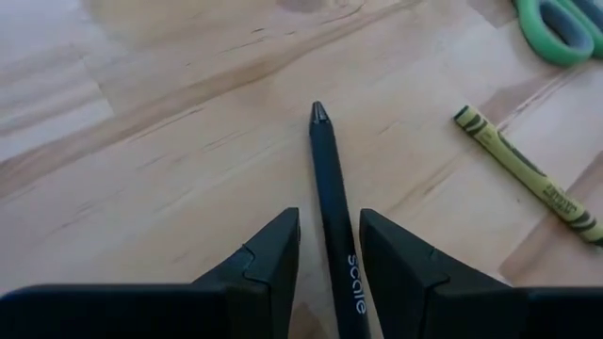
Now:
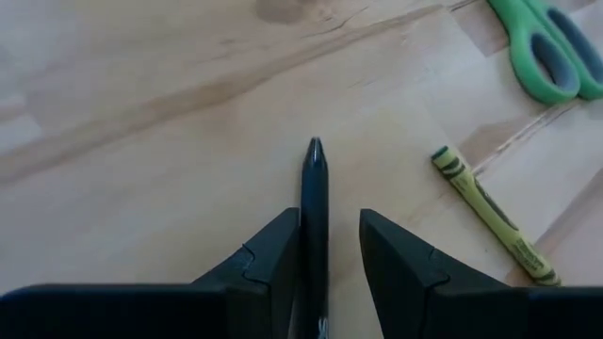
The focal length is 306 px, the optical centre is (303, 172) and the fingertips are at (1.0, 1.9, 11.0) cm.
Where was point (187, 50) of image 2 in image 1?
[225, 38]
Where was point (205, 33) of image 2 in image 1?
[238, 24]
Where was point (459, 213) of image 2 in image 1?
[487, 166]
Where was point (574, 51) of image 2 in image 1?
[583, 14]
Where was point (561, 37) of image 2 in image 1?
[569, 3]
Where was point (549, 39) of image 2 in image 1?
[557, 5]
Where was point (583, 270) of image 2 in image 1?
out of view
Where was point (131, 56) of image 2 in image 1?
[179, 46]
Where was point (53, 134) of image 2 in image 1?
[123, 112]
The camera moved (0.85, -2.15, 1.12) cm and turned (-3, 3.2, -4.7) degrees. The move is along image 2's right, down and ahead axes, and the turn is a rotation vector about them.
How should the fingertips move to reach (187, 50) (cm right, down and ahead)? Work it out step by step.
Same point in image 1: (225, 38)
Lens distortion: small
Without the rotation = (225, 38) rotated by (3, -3.2, 4.7) degrees = (217, 9)
Disparity in y = 9 - 50 = -41 px
Pixels from centre = 9 - 172 = -163 px
Depth = (focal length * move down - pixels from centre * move ahead) / disparity = (306 * (-2.15) - (-163) * 1.12) / (-41) = (-657.9 - (-182.56)) / (-41) = -475.34 / (-41) = 11.6 cm
Right of the camera = (x - centre x) * depth / focal length = (187 - 303) * 11.6 / 306 = -4.4 cm
Down from the camera = (y - centre y) * depth / focal length = (50 - 172) * 11.6 / 306 = -4.6 cm
From the fingertips = (right, down, depth) - fingertips = (-4.4, -4.6, 11.6) - (1.0, 1.9, 11.0) = (-5.4, -6.5, 0.6) cm
If I closed now, would that point be between the fingertips? no
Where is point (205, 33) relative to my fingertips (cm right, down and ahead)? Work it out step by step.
Same point in image 1: (238, 24)
Lens distortion: small
Without the rotation = (238, 24) rotated by (3, -3.2, 4.7) degrees = (231, -4)
Disparity in y = -4 - 33 = -37 px
Pixels from centre = -4 - 172 = -176 px
Depth = (focal length * move down - pixels from centre * move ahead) / disparity = (306 * (-2.15) - (-176) * 1.12) / (-37) = (-657.9 - (-197.12)) / (-37) = -460.78 / (-37) = 12.5 cm
Right of the camera = (x - centre x) * depth / focal length = (205 - 303) * 12.5 / 306 = -4.0 cm
Down from the camera = (y - centre y) * depth / focal length = (33 - 172) * 12.5 / 306 = -5.7 cm
From the fingertips = (right, down, depth) - fingertips = (-4.0, -5.7, 12.5) - (1.0, 1.9, 11.0) = (-5.0, -7.6, 1.5) cm
If I closed now, would that point be between the fingertips? no
